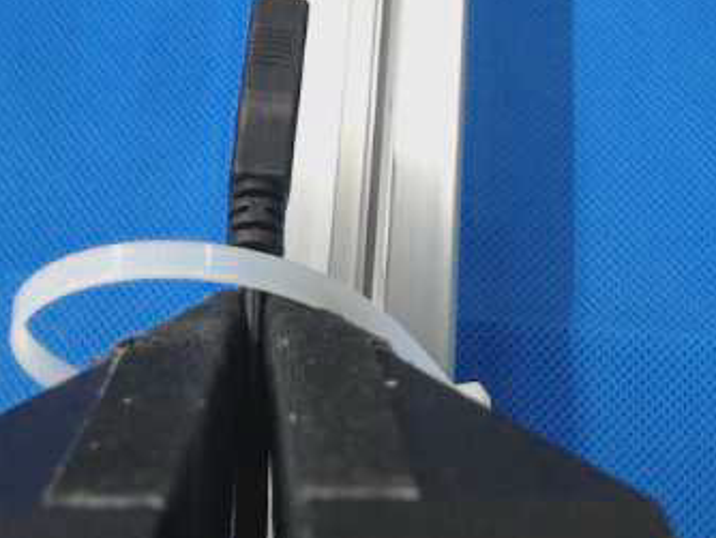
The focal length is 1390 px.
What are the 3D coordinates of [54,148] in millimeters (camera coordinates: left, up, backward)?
(56, 22, -253)

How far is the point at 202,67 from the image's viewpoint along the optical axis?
0.262 metres

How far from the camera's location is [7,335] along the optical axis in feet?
0.774

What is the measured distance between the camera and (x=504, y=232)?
0.819 feet

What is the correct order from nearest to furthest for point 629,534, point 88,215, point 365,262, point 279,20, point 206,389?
point 629,534 → point 206,389 → point 279,20 → point 365,262 → point 88,215

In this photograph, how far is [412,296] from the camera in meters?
0.215

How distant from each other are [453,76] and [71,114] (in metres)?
0.073

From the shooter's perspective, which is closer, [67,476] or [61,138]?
[67,476]

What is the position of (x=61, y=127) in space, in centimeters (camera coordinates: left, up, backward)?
(5.5, 2.6, -25.5)

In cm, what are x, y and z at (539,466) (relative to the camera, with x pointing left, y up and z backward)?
(-1.2, -1.3, -9.1)

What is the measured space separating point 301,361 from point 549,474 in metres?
0.033

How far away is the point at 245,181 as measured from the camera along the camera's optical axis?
0.525 ft

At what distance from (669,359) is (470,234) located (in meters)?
0.040

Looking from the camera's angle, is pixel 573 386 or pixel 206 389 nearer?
pixel 206 389

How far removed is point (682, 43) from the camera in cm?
26.9

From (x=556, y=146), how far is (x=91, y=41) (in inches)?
3.52

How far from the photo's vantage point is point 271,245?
0.159 meters

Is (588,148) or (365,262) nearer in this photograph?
(365,262)

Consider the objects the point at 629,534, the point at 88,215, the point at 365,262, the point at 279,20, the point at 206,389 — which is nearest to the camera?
the point at 629,534

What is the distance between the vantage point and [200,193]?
0.250m

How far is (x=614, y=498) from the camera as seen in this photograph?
84 mm

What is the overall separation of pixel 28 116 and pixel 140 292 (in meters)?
0.042
